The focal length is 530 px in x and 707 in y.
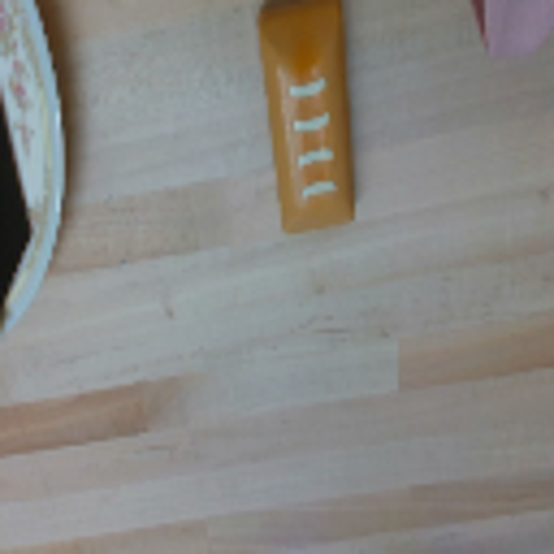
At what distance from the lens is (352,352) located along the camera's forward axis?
36.9cm

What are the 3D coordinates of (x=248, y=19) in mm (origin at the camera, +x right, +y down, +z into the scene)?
(-16, -109, 304)

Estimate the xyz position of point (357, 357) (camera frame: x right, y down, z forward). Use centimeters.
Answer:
(5.5, 4.2, 37.0)

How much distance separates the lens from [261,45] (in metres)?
0.289

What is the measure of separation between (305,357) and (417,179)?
0.382 feet

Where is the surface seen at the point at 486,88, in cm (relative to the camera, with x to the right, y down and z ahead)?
(12.1, -8.1, 31.2)

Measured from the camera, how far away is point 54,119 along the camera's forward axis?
30.4 cm

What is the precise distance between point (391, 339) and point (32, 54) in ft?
0.838

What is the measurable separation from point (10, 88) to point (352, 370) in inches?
9.78

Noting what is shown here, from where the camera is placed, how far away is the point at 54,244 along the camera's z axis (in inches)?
13.01

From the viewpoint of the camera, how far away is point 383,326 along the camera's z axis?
14.33 inches

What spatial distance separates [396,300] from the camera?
14.09 inches

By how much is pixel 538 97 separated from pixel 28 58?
0.289 meters

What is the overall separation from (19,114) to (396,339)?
0.257 meters

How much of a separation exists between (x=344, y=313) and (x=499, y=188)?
0.373 feet

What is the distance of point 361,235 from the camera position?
344 millimetres

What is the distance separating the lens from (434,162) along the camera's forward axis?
32.7cm

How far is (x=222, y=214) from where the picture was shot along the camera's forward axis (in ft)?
1.126
